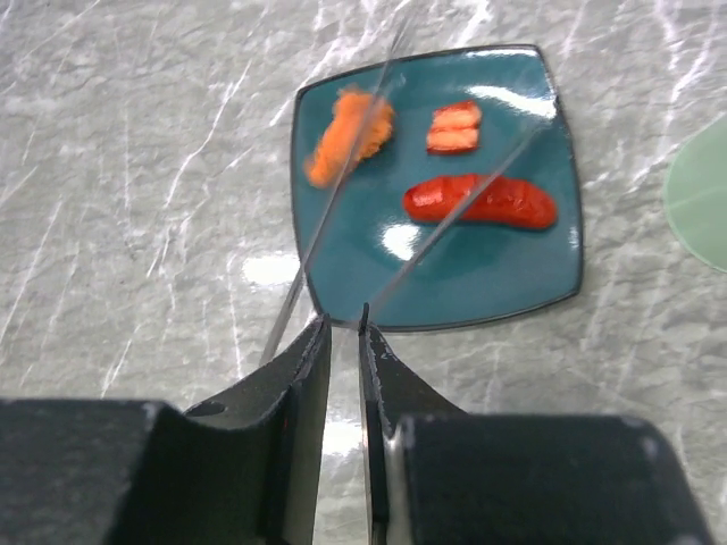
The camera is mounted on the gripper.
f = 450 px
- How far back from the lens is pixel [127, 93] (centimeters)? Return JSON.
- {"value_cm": 36.0}
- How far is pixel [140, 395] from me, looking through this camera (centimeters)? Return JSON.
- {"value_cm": 33.1}
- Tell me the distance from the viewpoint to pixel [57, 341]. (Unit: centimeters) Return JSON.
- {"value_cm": 34.6}
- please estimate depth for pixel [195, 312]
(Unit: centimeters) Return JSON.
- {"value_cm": 33.1}
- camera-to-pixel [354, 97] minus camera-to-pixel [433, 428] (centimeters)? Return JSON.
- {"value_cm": 26.7}
